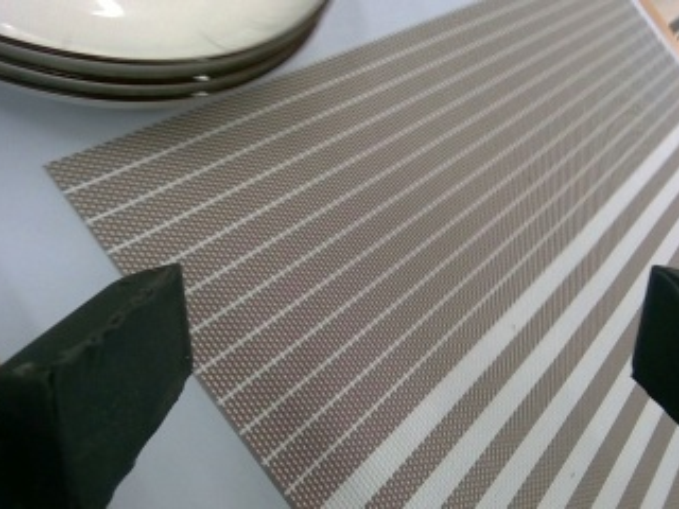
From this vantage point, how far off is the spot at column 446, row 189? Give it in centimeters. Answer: 23 centimeters
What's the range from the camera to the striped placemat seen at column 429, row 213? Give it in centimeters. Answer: 22 centimeters
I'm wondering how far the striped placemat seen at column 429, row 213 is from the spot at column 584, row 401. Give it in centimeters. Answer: 12 centimeters
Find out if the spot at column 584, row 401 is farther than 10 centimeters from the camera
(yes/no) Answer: Yes
